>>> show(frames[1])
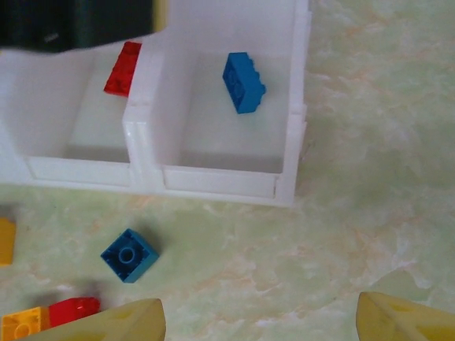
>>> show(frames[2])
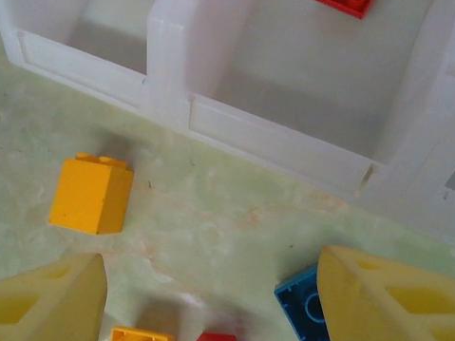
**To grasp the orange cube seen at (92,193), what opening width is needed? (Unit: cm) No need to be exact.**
4 cm.

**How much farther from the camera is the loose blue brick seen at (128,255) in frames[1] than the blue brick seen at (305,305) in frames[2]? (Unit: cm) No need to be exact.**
8 cm.

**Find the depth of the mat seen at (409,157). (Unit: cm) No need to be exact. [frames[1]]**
28 cm.

